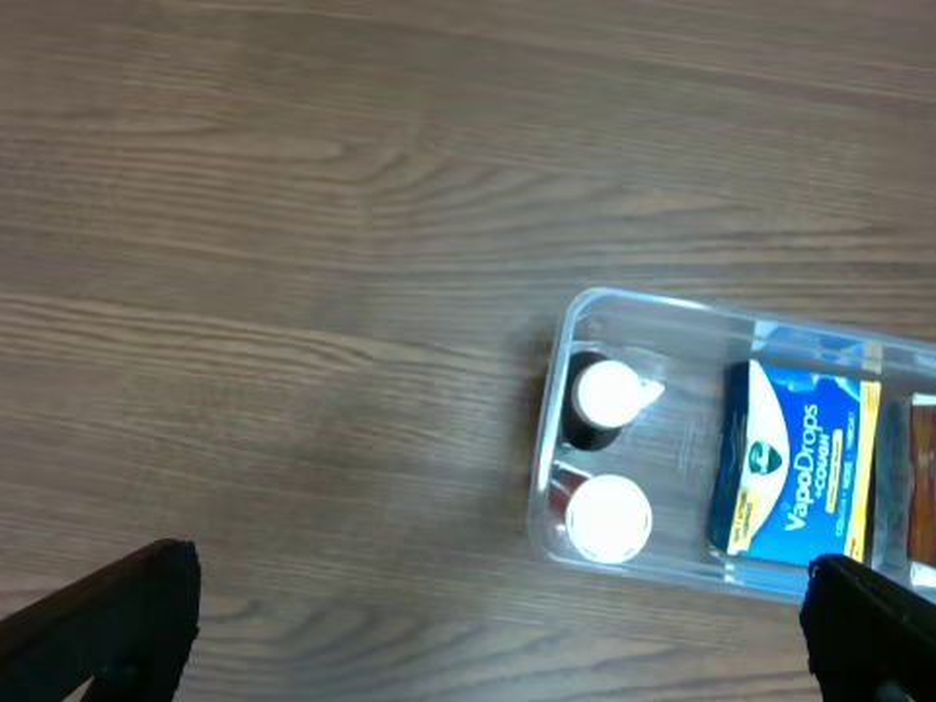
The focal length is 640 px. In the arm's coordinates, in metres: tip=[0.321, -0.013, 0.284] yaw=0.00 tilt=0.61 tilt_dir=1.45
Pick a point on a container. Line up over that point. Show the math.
Container: at (681, 340)
Going straight down, the gripper lands at: (453, 476)
Gap right in the image ≈ 0.125 m
Gap up in the image ≈ 0.078 m
Image right, in the arm's axes = (cos(yaw), sin(yaw)) = (cos(0.00), sin(0.00)) = (1.000, 0.000)
Image up, in the arm's axes = (-sin(yaw), cos(yaw)) = (0.000, 1.000)
Move = gap right × image right + gap up × image up = 0.125 × (1.000, 0.000) + 0.078 × (0.000, 1.000) = (0.125, 0.078) m
Goal = tip + move = (0.321, -0.013) + (0.125, 0.078) = (0.446, 0.065) m
Length of the move = √(0.125² + 0.078²) = 0.147 m
Already lined up (within 0.02 m)? 0.147 ≥ 0.02, so no
